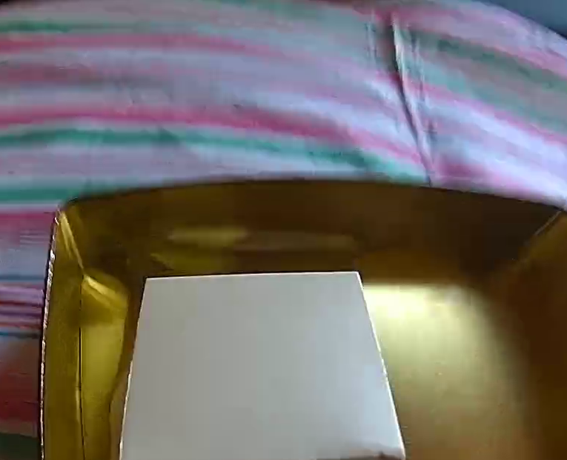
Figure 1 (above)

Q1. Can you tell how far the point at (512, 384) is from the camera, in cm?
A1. 21.9 cm

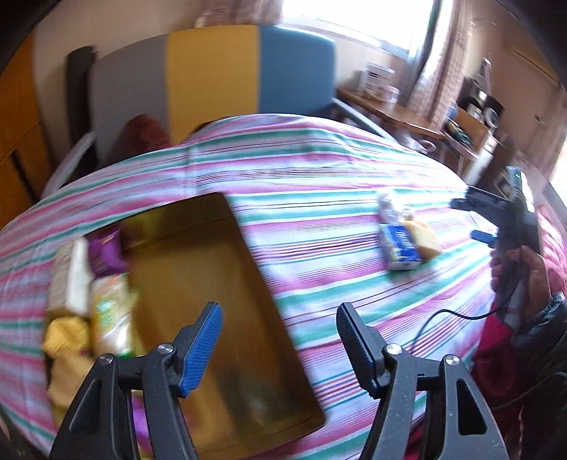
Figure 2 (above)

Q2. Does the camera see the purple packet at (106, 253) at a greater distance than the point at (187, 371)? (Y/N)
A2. Y

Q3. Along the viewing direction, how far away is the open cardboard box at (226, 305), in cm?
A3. 23.5 cm

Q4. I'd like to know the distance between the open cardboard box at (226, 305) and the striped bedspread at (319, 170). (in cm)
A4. 32.4 cm

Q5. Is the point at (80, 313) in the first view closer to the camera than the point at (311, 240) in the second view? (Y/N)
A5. Y

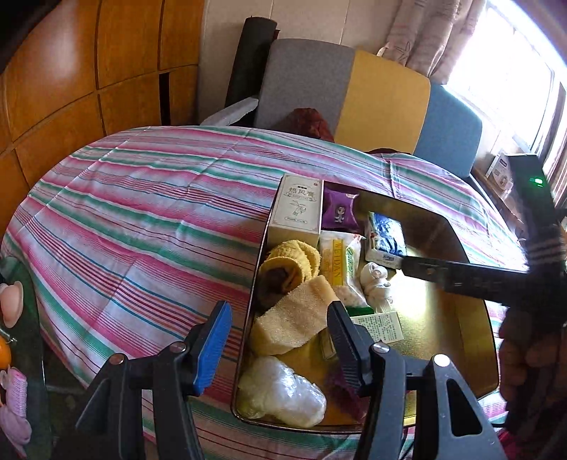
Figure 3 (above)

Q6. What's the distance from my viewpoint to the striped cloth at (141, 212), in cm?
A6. 27.7 cm

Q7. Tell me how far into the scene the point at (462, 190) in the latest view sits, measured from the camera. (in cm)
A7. 41.8 cm

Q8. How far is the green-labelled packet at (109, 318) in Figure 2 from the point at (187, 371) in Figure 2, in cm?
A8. 18.6 cm

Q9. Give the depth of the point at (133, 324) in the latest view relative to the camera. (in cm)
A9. 17.4 cm

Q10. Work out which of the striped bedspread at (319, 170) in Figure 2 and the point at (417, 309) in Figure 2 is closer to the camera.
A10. the point at (417, 309) in Figure 2

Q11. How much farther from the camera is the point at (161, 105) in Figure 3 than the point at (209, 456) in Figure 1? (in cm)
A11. 76.0 cm

